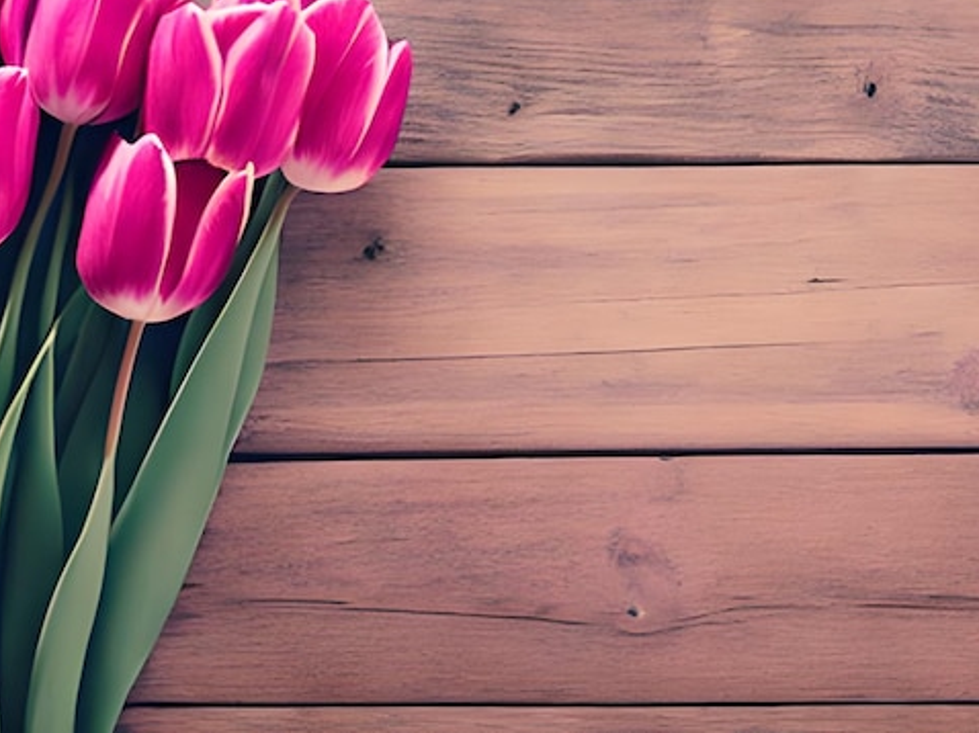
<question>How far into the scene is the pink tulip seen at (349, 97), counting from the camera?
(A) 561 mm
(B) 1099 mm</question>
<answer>A</answer>
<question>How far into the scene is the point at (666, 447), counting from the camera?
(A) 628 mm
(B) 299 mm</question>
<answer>A</answer>
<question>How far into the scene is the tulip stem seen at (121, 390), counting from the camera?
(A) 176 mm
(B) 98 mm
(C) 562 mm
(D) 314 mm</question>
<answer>C</answer>
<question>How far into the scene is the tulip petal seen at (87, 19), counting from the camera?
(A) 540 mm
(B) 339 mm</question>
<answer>A</answer>
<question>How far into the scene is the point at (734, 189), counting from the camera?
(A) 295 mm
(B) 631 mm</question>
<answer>B</answer>
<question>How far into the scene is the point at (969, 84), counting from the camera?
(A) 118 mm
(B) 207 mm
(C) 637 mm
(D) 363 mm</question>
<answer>C</answer>
